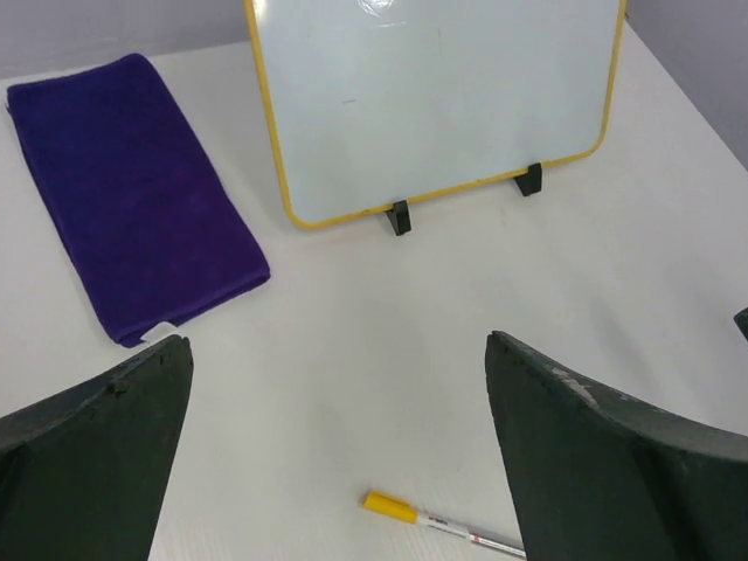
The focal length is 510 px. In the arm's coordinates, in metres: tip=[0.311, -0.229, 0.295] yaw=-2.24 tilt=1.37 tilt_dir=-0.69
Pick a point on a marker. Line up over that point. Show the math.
Marker: at (385, 505)
Where the gripper would land: (299, 471)
Error right in the image ~ 0.066 m
Error up in the image ~ -0.026 m
Image right, in the arm's axes = (cos(yaw), sin(yaw)) = (cos(-2.24), sin(-2.24)) = (-0.620, -0.784)
Image up, in the arm's axes = (-sin(yaw), cos(yaw)) = (0.784, -0.620)
Move = error right * image right + error up * image up = 0.066 * (-0.620, -0.784) + (-0.026) * (0.784, -0.620) = (-0.061, -0.036) m
New position = tip + move = (0.311, -0.229) + (-0.061, -0.036) = (0.250, -0.265) m
Distance to move = sqrt((-0.061)**2 + (-0.036)**2) = 0.071 m
Already lined up (within 0.02 m)? 0.071 >= 0.02, so no
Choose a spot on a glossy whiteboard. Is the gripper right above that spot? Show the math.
Glossy whiteboard: at (429, 94)
Where the gripper would land: (299, 471)
Error right in the image ~ 0.099 m
Error up in the image ~ 0.299 m
Image right, in the arm's axes = (cos(yaw), sin(yaw)) = (cos(-2.24), sin(-2.24)) = (-0.620, -0.784)
Image up, in the arm's axes = (-sin(yaw), cos(yaw)) = (0.784, -0.620)
Move = error right * image right + error up * image up = 0.099 * (-0.620, -0.784) + 0.299 * (0.784, -0.620) = (0.173, -0.263) m
New position = tip + move = (0.311, -0.229) + (0.173, -0.263) = (0.484, -0.492) m
Distance to move = sqrt(0.173**2 + (-0.263)**2) = 0.315 m
Lined up (within 0.02 m)? 0.315 >= 0.02, so no
